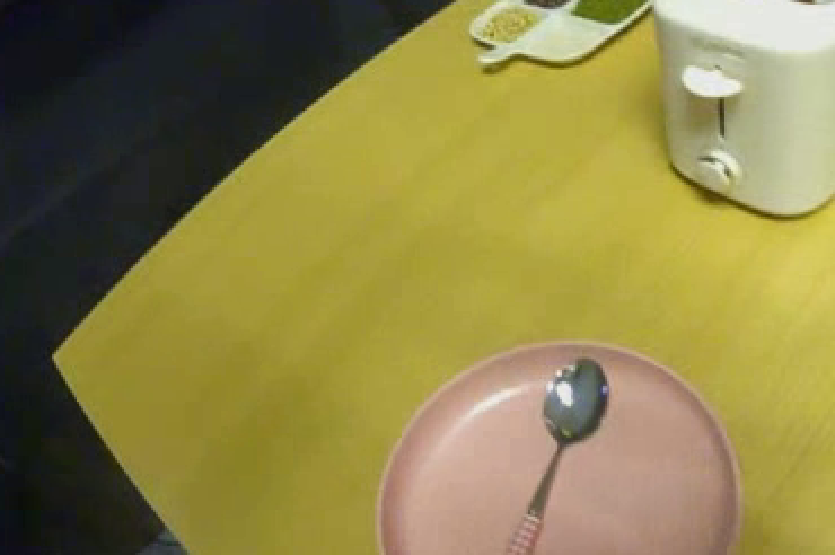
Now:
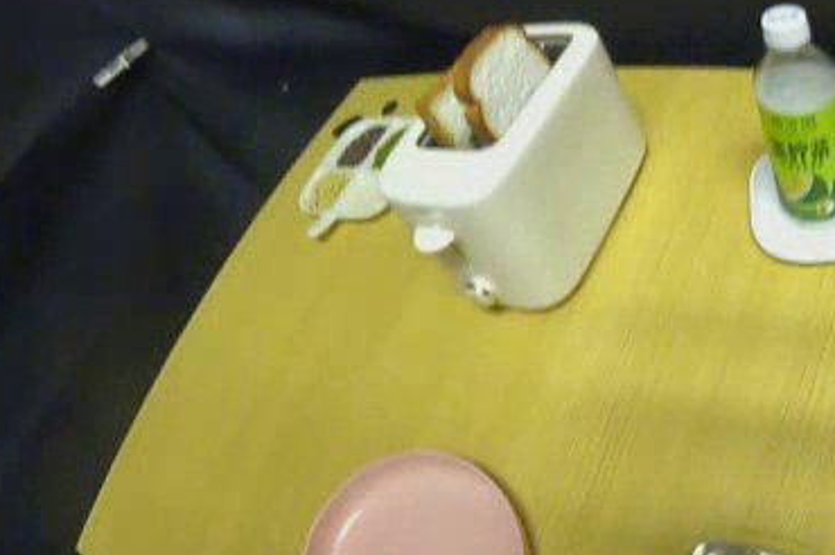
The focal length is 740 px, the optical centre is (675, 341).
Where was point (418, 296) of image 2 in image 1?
[606, 162]
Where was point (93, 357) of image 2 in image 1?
[146, 153]
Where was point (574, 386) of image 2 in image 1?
[802, 317]
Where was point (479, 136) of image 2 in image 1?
out of view
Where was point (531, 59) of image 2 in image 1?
out of view
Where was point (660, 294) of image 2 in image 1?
out of view
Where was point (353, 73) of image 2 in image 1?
out of view
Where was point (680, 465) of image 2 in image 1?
out of view
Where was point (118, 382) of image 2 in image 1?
[162, 188]
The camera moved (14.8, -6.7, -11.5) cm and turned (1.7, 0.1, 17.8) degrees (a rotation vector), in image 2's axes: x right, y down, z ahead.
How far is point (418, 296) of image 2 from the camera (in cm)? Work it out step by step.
Same point in image 1: (606, 162)
Lens distortion: too large to triangulate
Estimated depth ≈ 66.8 cm
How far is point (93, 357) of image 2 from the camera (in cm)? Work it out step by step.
Same point in image 1: (146, 153)
Lens distortion: too large to triangulate
Estimated depth ≈ 91.5 cm
